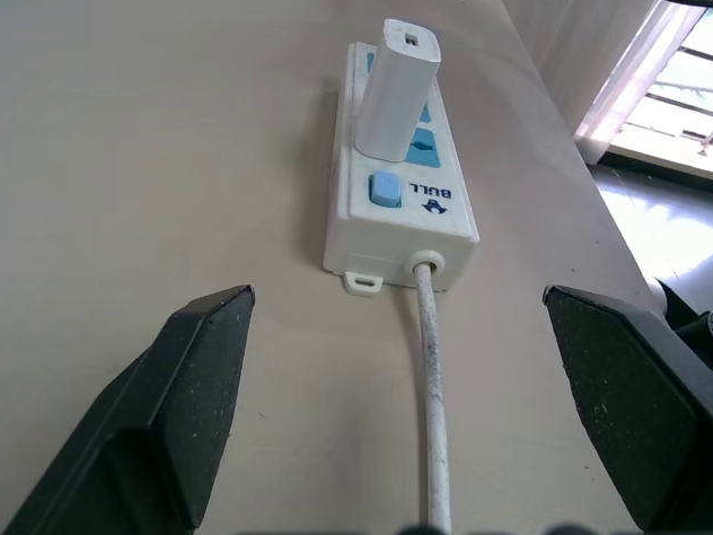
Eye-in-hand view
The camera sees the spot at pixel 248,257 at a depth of 178 millimetres.
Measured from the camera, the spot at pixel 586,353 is 86 millimetres away.
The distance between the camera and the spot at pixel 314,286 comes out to 177 millimetres.
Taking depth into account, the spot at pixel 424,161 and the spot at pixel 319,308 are 80 millimetres apart.
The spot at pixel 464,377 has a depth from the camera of 166 millimetres.
